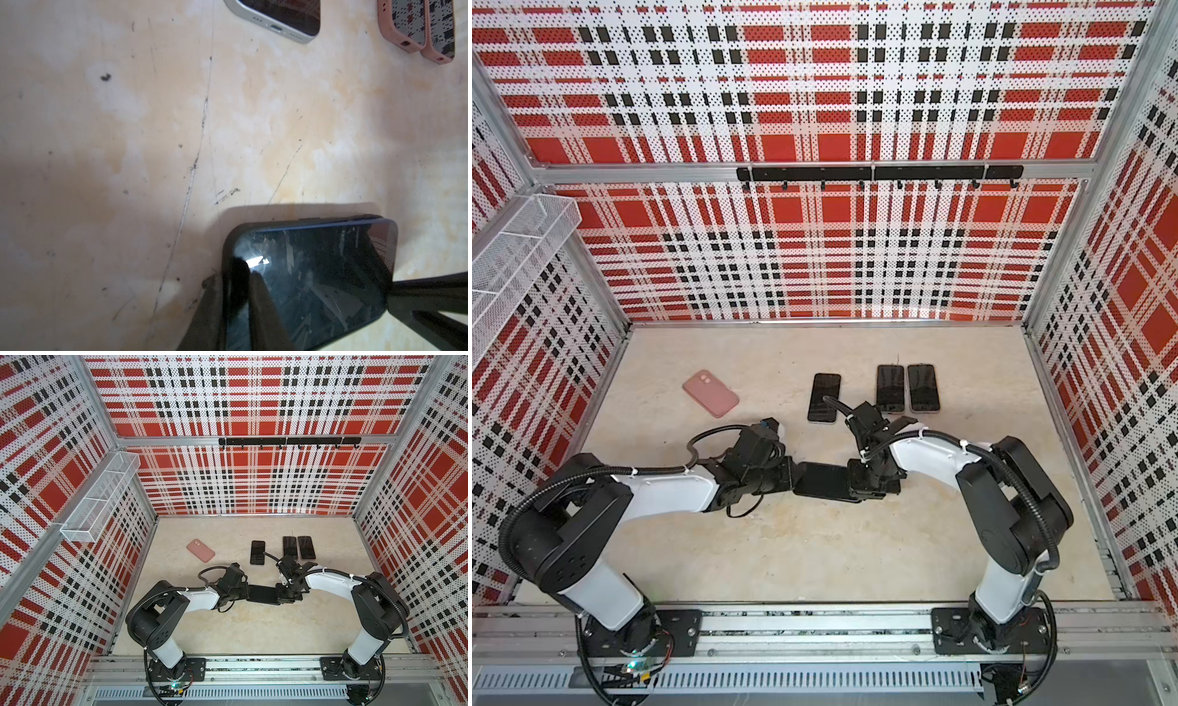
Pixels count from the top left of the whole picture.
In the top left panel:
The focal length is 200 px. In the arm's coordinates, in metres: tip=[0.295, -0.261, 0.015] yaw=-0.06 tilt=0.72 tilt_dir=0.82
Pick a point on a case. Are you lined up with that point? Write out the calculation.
Case: at (227, 249)
Spot straight below the gripper: (234, 288)
Offset right in the image ~ -0.002 m
Offset up in the image ~ 0.017 m
Image right, in the arm's axes = (cos(yaw), sin(yaw)) = (cos(-0.06), sin(-0.06)) = (0.998, -0.060)
Image up, in the arm's axes = (-sin(yaw), cos(yaw)) = (0.060, 0.998)
Move = offset right * image right + offset up * image up = -0.002 * (0.998, -0.060) + 0.017 * (0.060, 0.998) = (-0.001, 0.017) m
Target = tip + move = (0.295, -0.261) + (-0.001, 0.017) = (0.294, -0.244) m
Distance to move = sqrt((-0.001)**2 + 0.017**2) = 0.017 m
Lined up (within 0.02 m)? 0.017 < 0.02, so yes
